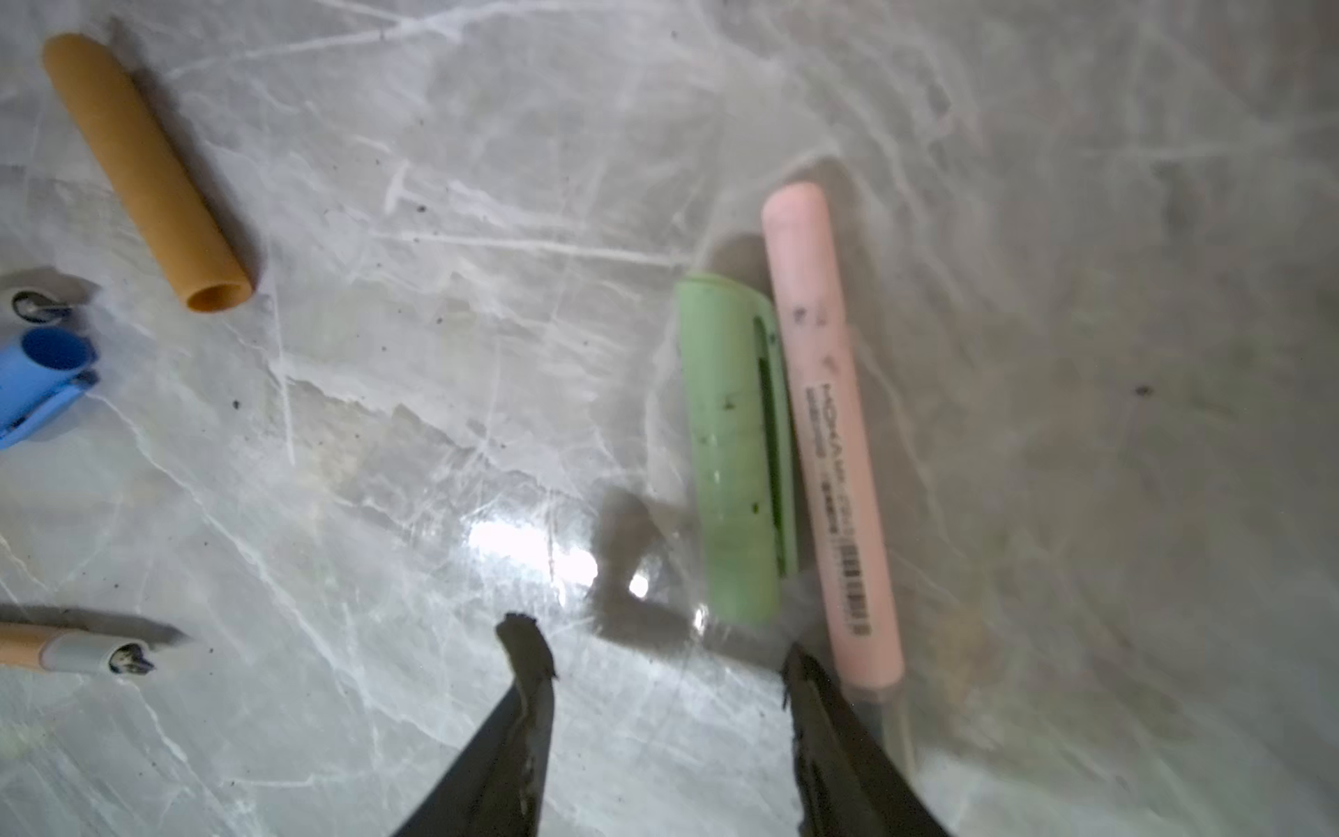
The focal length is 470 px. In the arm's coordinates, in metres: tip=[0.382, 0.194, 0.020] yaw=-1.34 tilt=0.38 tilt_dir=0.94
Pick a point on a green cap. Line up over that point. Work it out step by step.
Green cap: pixel (731, 448)
Spot straight below the gripper: (674, 653)
Gap right in the picture ≈ 0.012 m
Gap up in the picture ≈ 0.047 m
Picture right, in the arm's axes = (cos(yaw), sin(yaw)) = (cos(-1.34), sin(-1.34)) = (0.229, -0.973)
Picture up, in the arm's axes = (-sin(yaw), cos(yaw)) = (0.973, 0.229)
Move = gap right · picture right + gap up · picture up = 0.012 · (0.229, -0.973) + 0.047 · (0.973, 0.229) = (0.048, -0.001) m
Target = tip + move = (0.382, 0.194) + (0.048, -0.001) = (0.430, 0.193) m
Distance to move = √(0.048² + (-0.001)²) = 0.048 m
Lined up already (within 0.02 m)? 0.048 ≥ 0.02, so no
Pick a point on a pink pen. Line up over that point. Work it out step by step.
Pink pen: pixel (830, 434)
Spot straight below the gripper: (674, 653)
Gap right in the picture ≈ 0.028 m
Gap up in the picture ≈ 0.050 m
Picture right, in the arm's axes = (cos(yaw), sin(yaw)) = (cos(-1.34), sin(-1.34)) = (0.229, -0.973)
Picture up, in the arm's axes = (-sin(yaw), cos(yaw)) = (0.973, 0.229)
Move = gap right · picture right + gap up · picture up = 0.028 · (0.229, -0.973) + 0.050 · (0.973, 0.229) = (0.055, -0.016) m
Target = tip + move = (0.382, 0.194) + (0.055, -0.016) = (0.437, 0.178) m
Distance to move = √(0.055² + (-0.016)²) = 0.057 m
Lined up already (within 0.02 m)? 0.057 ≥ 0.02, so no
